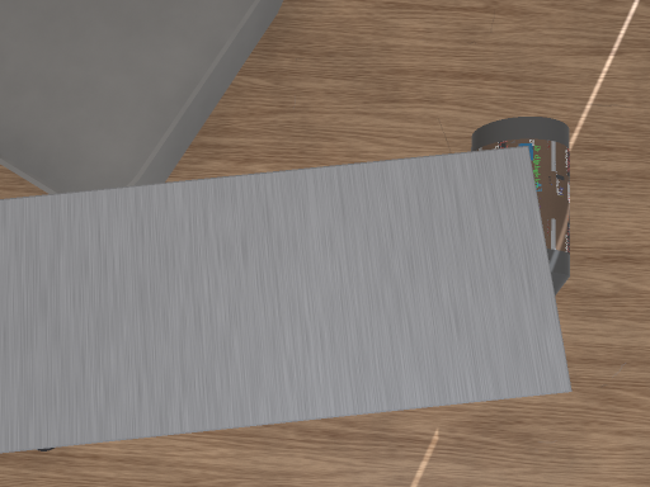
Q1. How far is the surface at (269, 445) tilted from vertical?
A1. 90 degrees.

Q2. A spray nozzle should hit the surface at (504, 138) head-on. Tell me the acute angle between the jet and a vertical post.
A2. 37 degrees.

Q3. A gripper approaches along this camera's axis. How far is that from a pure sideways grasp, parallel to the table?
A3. 81 degrees.

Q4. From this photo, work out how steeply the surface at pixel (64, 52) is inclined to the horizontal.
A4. 0 degrees.

